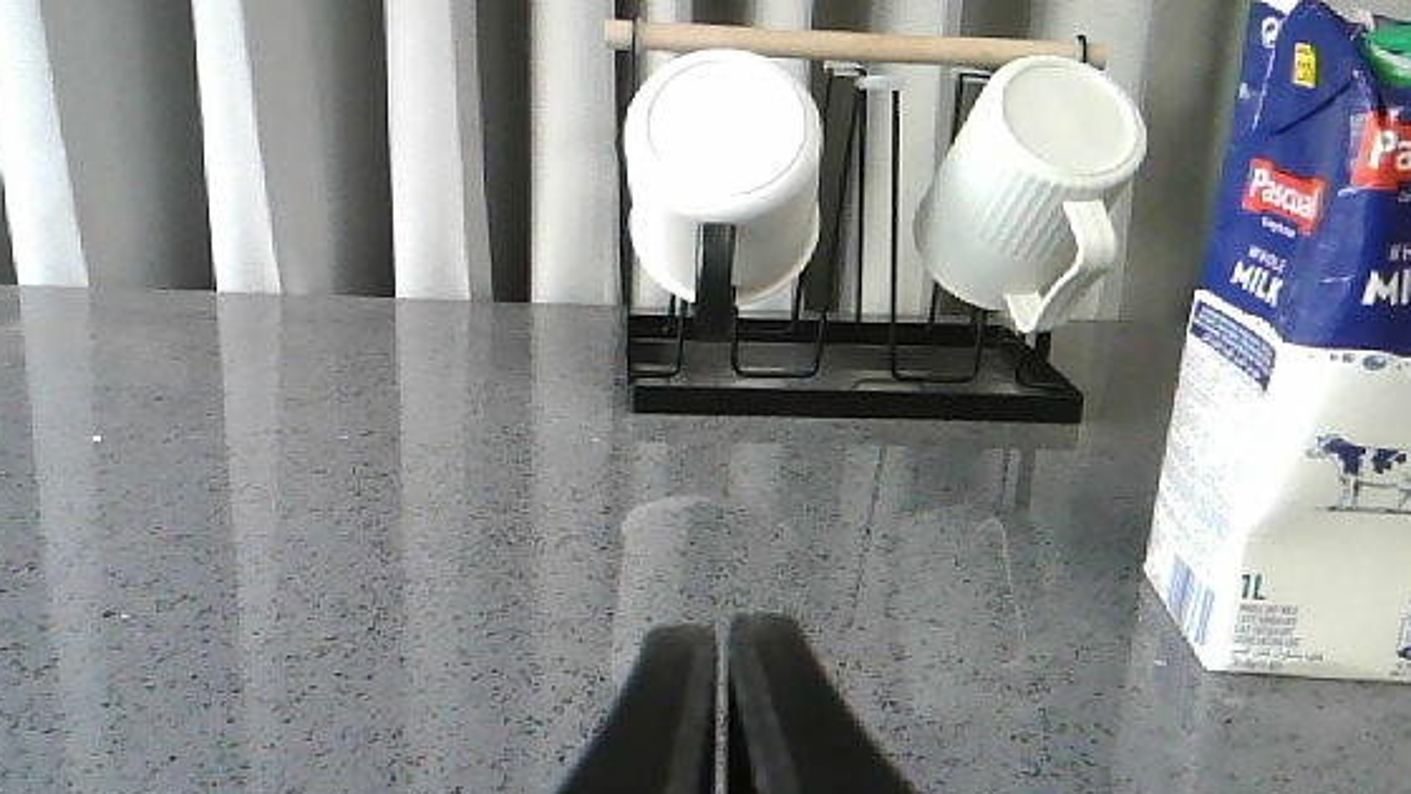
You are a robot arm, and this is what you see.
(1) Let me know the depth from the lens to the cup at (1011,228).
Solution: 55.4 centimetres
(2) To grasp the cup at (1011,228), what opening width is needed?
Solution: 8.2 centimetres
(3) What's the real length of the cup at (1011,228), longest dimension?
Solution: 11.8 centimetres
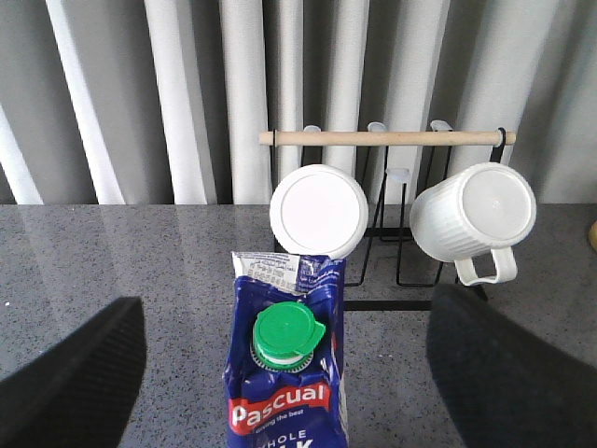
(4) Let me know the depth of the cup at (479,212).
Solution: 39.0 centimetres
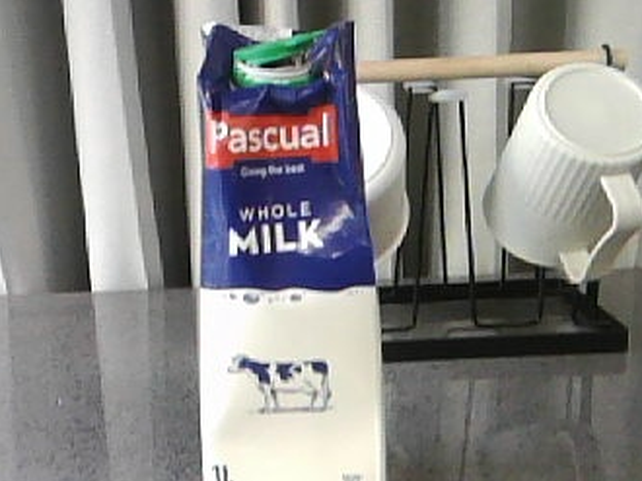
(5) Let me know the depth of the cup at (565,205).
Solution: 55.0 centimetres
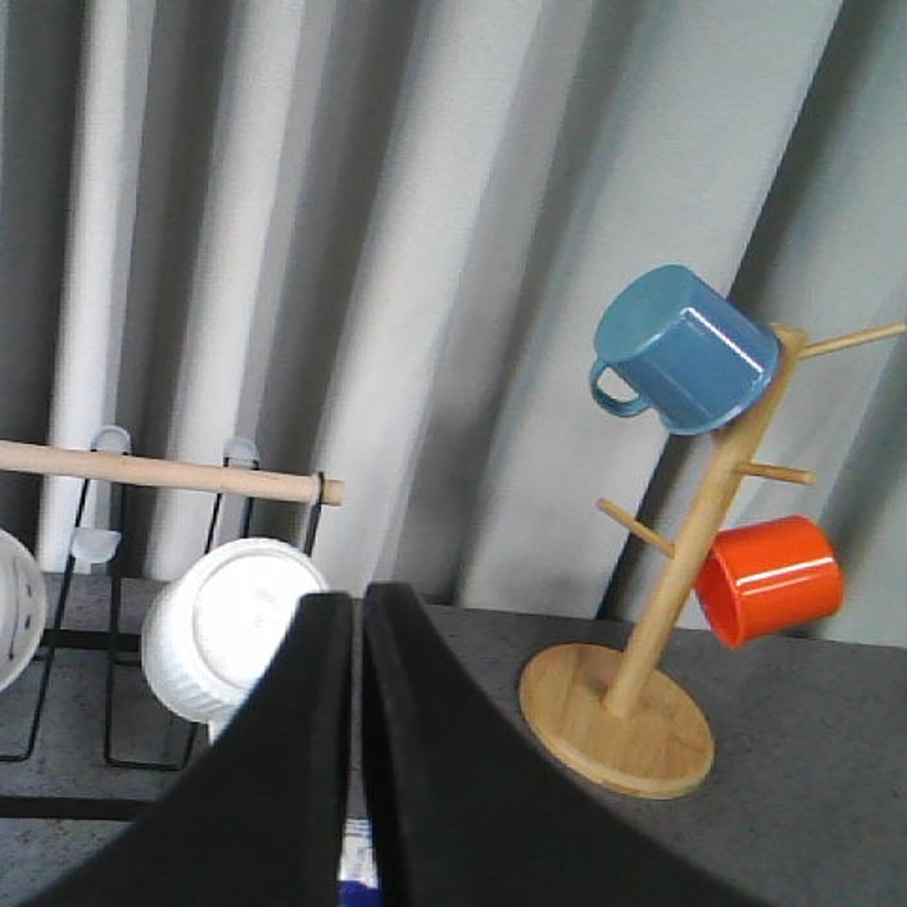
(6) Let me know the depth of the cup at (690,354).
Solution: 47.6 centimetres
